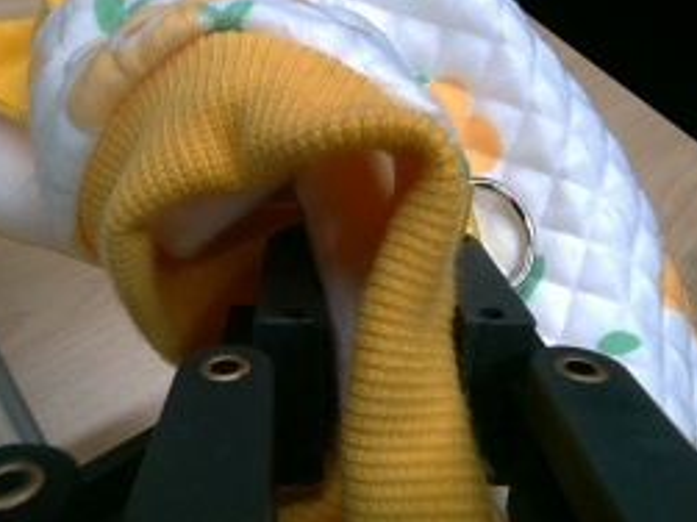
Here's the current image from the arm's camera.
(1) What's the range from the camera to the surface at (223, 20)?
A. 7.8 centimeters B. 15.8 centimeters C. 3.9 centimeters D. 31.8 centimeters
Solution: A
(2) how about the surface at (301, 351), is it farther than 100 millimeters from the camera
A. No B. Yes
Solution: A
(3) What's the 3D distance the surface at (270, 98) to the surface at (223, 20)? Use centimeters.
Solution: 1.6 centimeters
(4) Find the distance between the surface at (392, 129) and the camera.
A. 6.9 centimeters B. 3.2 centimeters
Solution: A
